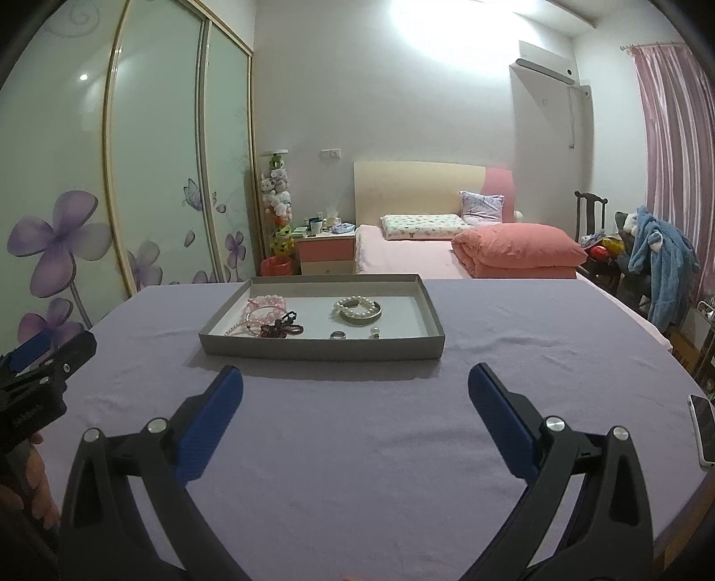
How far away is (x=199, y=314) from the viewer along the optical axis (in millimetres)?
454

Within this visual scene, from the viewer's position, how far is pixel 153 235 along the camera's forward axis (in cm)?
102.1

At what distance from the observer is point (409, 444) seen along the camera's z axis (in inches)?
8.62

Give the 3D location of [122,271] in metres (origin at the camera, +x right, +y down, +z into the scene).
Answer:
(-0.906, -0.079, 0.776)

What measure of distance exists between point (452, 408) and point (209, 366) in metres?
0.306

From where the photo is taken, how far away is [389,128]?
2.060 meters

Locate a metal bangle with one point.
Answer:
(358, 307)

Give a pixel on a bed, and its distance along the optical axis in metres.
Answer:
(447,255), 1.647 metres

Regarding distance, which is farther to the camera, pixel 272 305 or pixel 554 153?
pixel 554 153

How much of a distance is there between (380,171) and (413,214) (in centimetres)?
46.8

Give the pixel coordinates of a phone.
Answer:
(704, 429)

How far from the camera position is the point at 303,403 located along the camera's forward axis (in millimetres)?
271

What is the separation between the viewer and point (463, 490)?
167 mm

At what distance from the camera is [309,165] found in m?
2.193

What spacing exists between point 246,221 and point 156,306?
1.763 m

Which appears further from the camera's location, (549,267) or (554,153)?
(554,153)

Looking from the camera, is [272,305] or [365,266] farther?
[365,266]

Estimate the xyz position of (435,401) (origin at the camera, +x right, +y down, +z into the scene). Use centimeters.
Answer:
(8.4, 11.6, 26.6)

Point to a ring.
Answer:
(338, 334)

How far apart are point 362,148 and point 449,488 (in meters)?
2.404

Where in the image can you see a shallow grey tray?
(322, 351)

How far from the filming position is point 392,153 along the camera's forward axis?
214.8cm
